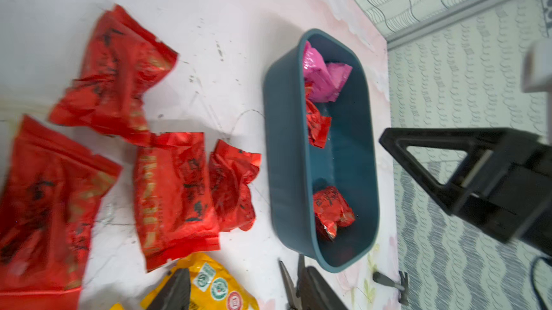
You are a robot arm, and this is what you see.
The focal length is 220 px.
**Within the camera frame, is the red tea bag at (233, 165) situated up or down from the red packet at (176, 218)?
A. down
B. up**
B.

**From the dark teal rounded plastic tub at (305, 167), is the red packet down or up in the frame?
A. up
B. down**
B.

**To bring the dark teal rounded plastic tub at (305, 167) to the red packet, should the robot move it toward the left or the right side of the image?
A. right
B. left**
B.

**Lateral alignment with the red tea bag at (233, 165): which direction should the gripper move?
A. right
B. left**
B.

